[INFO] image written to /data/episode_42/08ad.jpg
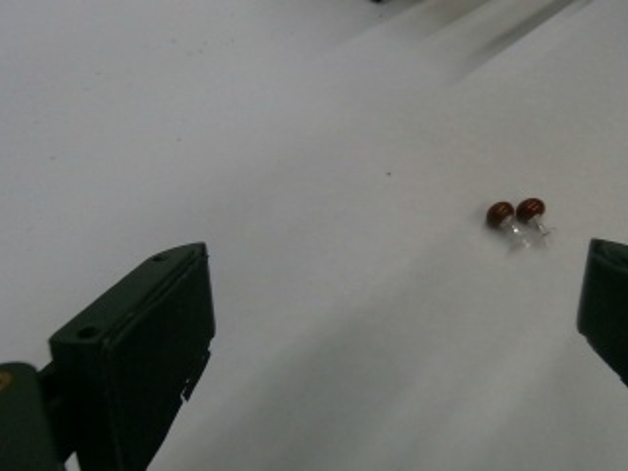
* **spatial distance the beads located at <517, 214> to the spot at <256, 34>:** 7 inches.
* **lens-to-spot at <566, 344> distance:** 5 inches.
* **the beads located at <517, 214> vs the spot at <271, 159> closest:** The beads located at <517, 214>.
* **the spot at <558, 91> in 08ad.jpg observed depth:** 8 inches.
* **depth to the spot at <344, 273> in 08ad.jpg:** 6 inches.
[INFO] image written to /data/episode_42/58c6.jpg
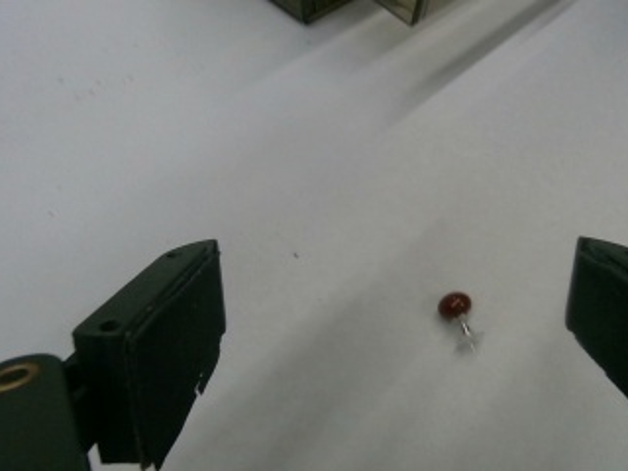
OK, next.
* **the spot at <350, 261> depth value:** 6 inches.
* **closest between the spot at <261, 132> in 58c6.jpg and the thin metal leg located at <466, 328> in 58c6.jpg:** The thin metal leg located at <466, 328> in 58c6.jpg.
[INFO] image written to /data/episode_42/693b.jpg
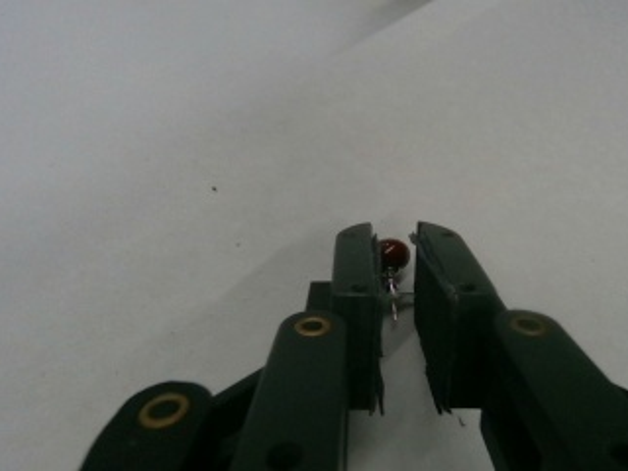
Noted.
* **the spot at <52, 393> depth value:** 4 inches.
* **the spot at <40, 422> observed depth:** 4 inches.
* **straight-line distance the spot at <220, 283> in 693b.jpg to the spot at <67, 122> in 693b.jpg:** 3 inches.
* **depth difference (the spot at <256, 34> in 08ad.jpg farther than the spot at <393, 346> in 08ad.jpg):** 4 inches.
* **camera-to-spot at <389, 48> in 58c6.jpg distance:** 9 inches.
